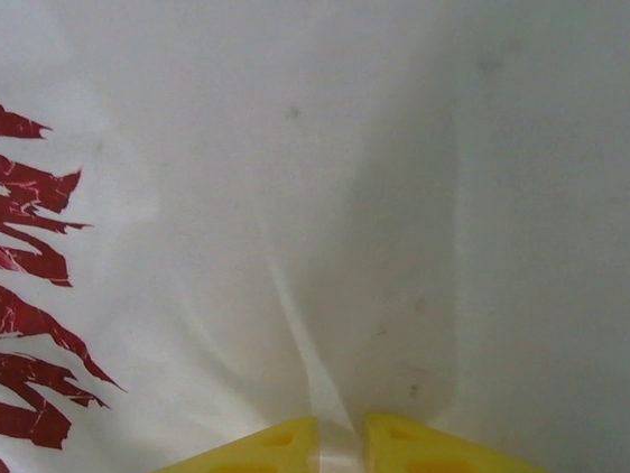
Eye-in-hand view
(1) Tell me how to nudge the arm so it's aiming right at the red lettering located at 17,315. Report lengths in cm.
Solution: 9.3 left; 0.6 up
